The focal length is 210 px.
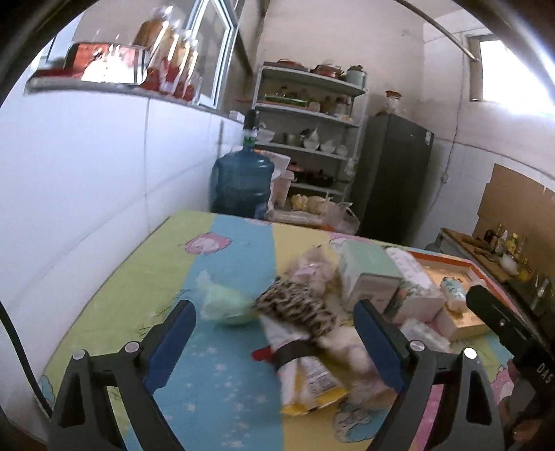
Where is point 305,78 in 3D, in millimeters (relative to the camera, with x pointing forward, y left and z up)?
(1556, -286, 1542)

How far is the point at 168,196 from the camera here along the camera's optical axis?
469 millimetres

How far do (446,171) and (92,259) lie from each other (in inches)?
95.96

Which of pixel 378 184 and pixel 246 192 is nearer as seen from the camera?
pixel 246 192

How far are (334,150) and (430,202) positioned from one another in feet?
3.762

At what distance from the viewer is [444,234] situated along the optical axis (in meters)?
1.044

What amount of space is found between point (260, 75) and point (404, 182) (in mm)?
1640

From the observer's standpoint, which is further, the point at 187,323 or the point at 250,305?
the point at 250,305

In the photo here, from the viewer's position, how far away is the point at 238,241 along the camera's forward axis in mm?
394

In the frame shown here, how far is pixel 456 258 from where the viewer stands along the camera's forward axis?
510 mm

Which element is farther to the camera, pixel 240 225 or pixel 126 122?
pixel 240 225

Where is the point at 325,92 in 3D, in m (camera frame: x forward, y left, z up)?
(1.780, -0.520, 1.567)

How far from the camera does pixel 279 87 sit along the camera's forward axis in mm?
1750

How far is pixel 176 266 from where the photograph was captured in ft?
0.985

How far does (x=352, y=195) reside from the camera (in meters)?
2.183

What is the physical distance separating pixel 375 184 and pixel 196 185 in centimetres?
164.1

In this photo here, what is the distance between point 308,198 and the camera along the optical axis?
4.380 ft
